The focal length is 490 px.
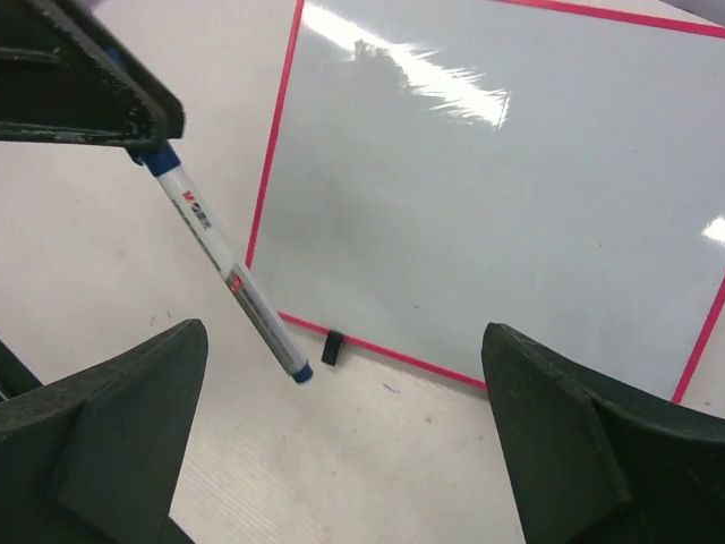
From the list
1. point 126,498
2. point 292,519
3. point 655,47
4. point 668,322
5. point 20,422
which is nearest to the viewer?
point 20,422

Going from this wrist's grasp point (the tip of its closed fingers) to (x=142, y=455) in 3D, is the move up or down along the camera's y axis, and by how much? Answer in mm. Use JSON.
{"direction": "down", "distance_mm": 20}

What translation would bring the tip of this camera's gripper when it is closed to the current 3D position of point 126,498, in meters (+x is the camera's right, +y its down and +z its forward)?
(-0.040, 0.026, -0.055)

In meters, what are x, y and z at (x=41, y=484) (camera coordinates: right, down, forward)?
(-0.045, 0.030, 0.068)

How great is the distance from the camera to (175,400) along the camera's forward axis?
0.389 feet

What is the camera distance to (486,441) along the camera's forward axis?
397mm

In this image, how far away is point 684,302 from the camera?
33.7 centimetres

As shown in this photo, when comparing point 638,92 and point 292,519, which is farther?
point 292,519

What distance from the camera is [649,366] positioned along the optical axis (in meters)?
0.349

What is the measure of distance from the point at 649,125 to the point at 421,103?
153 mm

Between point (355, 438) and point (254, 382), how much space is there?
100 millimetres

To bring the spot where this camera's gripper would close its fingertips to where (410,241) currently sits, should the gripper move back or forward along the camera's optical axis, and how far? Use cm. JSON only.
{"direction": "forward", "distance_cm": 23.2}

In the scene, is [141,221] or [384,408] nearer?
[384,408]

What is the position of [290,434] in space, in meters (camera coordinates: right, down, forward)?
(-0.061, 0.137, 0.412)

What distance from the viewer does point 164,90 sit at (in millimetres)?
168

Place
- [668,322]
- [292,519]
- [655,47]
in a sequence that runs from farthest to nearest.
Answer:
1. [292,519]
2. [668,322]
3. [655,47]

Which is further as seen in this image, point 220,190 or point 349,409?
point 220,190

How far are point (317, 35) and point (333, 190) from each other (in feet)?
0.388

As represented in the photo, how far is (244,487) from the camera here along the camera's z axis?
1.316 ft

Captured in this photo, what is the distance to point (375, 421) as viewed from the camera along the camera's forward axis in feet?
1.345

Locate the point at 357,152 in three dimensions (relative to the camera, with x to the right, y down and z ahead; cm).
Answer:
(-0.4, -9.2, 38.1)

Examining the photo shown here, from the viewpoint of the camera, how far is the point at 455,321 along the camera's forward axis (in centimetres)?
38.2

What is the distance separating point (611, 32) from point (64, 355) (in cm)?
52.3

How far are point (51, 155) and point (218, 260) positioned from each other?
1.582 ft

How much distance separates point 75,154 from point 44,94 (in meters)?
0.456

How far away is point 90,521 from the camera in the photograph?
0.080 meters

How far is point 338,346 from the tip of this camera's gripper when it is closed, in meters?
0.259
